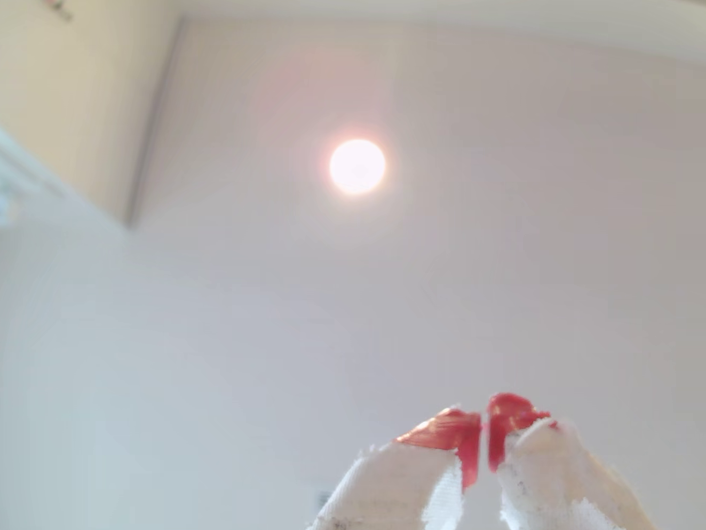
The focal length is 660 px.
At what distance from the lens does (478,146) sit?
62.4 cm

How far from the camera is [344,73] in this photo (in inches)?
25.60

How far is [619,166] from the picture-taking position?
610 mm

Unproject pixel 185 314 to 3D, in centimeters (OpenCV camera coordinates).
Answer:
(-16.3, 4.7, 61.6)

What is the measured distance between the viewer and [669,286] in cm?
58.4

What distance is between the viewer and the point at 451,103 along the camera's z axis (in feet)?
2.085

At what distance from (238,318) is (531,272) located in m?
0.278

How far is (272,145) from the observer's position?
641 millimetres

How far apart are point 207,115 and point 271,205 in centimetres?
12.7

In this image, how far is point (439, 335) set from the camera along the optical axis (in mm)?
593

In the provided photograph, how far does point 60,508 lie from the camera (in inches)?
23.34

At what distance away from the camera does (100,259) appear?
634 mm

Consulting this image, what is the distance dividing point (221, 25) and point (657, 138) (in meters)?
0.486

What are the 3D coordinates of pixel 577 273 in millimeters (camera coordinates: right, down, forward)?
(209, 8, 594)

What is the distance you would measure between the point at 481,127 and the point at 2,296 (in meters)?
0.556

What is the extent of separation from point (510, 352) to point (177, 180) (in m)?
0.367

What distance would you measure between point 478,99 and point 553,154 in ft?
0.307

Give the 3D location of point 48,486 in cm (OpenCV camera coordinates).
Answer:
(-34.3, 23.7, 59.7)
